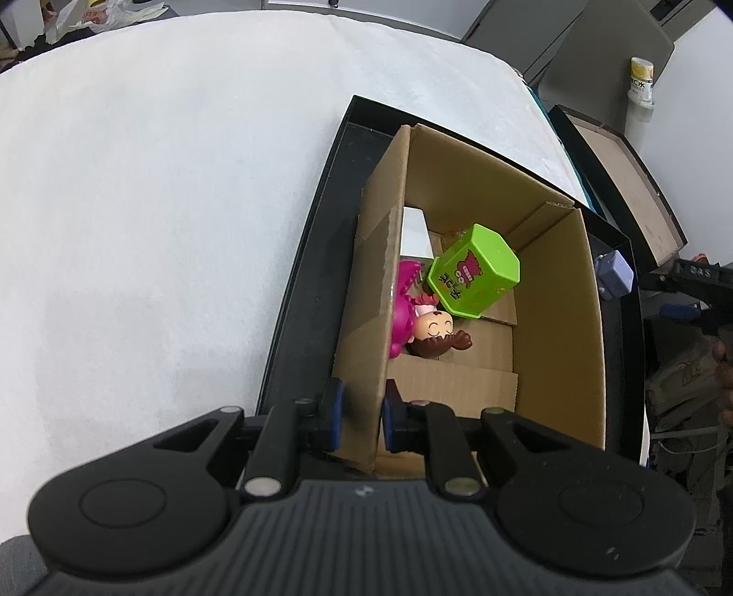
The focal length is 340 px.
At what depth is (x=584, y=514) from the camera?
0.04 metres

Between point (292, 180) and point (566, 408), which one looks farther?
point (292, 180)

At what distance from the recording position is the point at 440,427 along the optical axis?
3.41 inches

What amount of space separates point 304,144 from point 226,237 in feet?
0.36

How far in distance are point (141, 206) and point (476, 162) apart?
23.6 cm

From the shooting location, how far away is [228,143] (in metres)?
0.24

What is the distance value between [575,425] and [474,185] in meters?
0.17

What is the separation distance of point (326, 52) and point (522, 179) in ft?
0.91

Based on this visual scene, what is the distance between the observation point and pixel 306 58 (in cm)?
29.7

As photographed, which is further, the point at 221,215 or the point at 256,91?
the point at 256,91

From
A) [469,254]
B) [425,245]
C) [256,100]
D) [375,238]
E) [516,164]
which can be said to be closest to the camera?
[375,238]

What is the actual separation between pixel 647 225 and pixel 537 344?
21.19 inches

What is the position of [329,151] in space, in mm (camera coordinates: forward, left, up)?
(252, 27, 123)

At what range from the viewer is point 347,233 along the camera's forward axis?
0.25 m

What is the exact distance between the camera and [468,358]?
9.19 inches

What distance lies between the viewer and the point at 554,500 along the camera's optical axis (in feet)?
0.16

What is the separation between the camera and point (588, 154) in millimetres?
431

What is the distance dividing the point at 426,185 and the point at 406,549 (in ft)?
0.72

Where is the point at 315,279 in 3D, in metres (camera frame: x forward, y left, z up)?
(0.230, 0.032, 0.018)

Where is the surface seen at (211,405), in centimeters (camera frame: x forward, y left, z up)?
(18.5, 9.1, -5.9)

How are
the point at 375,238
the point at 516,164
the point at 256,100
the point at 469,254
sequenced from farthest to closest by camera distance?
the point at 516,164 → the point at 256,100 → the point at 469,254 → the point at 375,238

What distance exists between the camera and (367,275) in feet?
0.56

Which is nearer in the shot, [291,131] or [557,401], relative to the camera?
[557,401]
